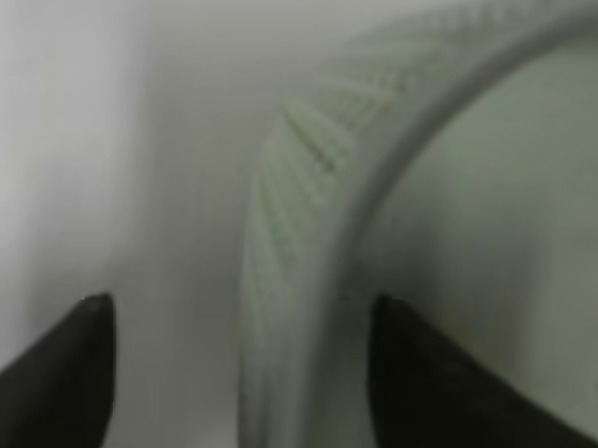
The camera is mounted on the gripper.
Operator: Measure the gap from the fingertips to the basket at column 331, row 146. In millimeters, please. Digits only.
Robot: 47
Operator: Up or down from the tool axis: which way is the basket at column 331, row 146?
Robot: up
